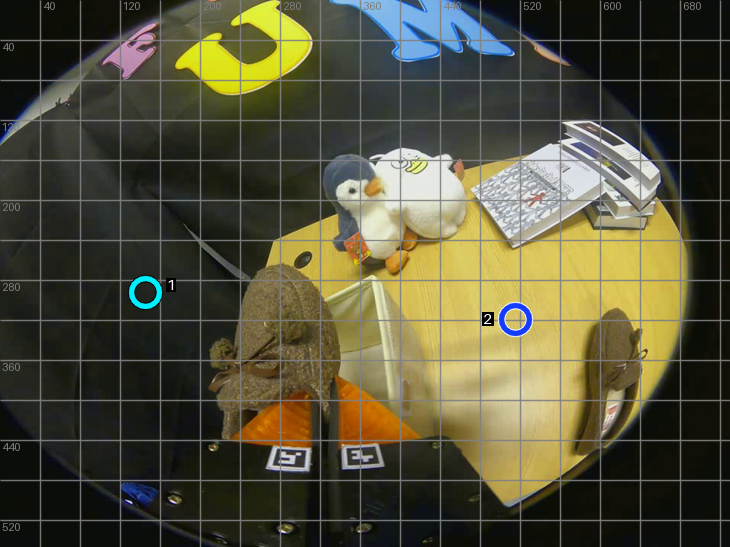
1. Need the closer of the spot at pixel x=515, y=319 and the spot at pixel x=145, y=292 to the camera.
The spot at pixel x=515, y=319
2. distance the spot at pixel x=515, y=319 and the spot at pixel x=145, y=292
Roughly 97.8 centimetres
